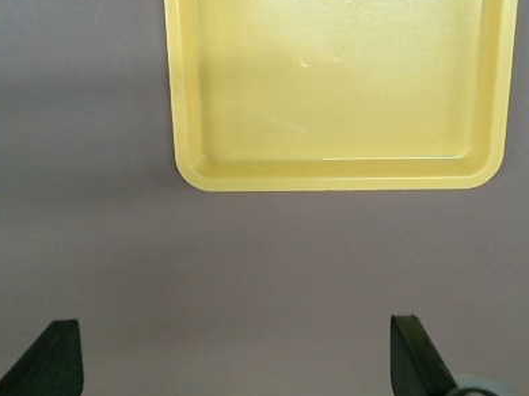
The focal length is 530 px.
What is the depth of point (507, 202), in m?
0.562
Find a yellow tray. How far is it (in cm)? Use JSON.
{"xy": [342, 45], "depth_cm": 53.0}
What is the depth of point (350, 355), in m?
0.614
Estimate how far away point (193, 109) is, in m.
0.539
